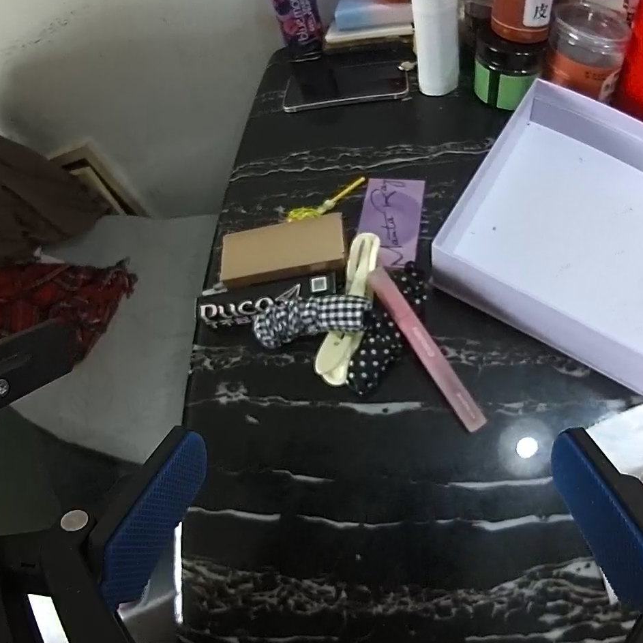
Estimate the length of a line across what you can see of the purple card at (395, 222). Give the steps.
Physical size ≈ 5.1 cm
Edges: (359, 218), (420, 225)
Apparent size = √((420 − 359)² + (225 − 218)²) = 61 px
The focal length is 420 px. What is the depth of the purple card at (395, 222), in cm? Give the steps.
Depth = focal length × physical size ÷ apparent size = 420 × 5.1 ÷ 61 = 35.1 cm
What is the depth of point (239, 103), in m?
0.613
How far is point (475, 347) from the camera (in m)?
0.302
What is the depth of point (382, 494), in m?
0.267
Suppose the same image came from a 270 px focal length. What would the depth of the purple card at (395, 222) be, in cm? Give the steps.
Depth = focal length × physical size ÷ apparent size = 270 × 5.1 ÷ 61 = 22.6 cm
